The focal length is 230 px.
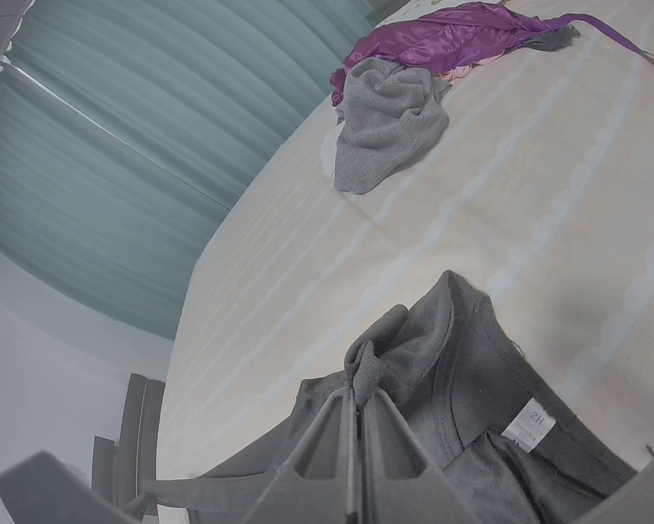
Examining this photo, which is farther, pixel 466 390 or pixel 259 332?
pixel 259 332

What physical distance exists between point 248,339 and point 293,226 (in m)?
0.210

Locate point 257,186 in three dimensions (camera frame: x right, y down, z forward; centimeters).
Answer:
(-30.0, -32.2, 94.7)

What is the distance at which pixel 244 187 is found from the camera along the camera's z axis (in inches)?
57.54

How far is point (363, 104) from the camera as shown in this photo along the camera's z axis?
0.827 ft

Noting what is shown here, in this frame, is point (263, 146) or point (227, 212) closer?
point (263, 146)

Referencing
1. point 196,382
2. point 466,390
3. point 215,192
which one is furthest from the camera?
point 215,192

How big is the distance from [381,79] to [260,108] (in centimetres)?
127.1

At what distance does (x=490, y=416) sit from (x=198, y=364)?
611 mm

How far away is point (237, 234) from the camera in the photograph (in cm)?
76.9

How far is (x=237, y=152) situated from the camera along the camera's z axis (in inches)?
52.26

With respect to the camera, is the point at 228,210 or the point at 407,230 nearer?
the point at 407,230

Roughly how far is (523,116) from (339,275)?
267 millimetres

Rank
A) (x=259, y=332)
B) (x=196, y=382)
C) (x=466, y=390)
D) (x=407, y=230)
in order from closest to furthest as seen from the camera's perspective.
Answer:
(x=466, y=390) → (x=407, y=230) → (x=259, y=332) → (x=196, y=382)

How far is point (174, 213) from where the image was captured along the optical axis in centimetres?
145.6

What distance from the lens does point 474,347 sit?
116mm

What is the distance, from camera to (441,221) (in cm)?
18.5

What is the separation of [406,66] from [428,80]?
4.8 cm

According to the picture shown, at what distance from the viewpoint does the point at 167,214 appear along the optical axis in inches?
56.90

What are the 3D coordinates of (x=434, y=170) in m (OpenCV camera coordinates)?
(0.114, -0.101, 0.221)

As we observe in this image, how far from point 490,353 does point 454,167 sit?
0.181 m

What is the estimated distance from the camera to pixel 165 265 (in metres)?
1.674

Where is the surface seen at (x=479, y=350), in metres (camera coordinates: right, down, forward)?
(0.092, 0.054, 0.114)
